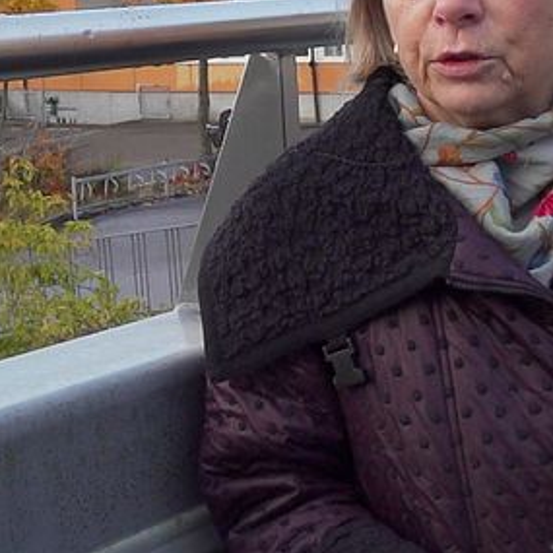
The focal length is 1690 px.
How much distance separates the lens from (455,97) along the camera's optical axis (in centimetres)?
206

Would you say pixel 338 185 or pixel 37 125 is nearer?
pixel 338 185

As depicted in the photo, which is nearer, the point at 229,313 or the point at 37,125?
the point at 229,313

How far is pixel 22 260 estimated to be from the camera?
14.9ft

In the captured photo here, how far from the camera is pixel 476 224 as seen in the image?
1993 millimetres

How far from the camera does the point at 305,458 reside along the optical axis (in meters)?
1.97

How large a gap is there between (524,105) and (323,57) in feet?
1.04

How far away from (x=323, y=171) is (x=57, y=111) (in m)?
1.23

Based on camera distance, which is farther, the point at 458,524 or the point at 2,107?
the point at 2,107

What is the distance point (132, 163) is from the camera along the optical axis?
2594 millimetres

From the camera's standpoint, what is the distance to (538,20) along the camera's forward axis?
81.6 inches

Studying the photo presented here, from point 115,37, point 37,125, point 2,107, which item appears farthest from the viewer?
point 37,125

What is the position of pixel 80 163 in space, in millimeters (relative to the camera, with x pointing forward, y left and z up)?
(3568, 412, 237)

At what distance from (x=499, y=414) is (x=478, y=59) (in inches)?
17.5

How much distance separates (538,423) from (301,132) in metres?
0.52

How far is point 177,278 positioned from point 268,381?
33cm

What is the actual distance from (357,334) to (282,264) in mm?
120

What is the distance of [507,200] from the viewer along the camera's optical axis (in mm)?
2049

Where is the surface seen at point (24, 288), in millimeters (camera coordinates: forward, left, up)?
(4663, 689, -31)

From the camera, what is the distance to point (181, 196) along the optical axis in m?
2.34

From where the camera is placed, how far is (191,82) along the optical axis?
2.41m

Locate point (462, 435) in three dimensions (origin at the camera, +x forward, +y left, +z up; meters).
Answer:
(1.92, -0.21, -0.18)

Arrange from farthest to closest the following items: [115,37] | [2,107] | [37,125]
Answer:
[37,125] → [2,107] → [115,37]
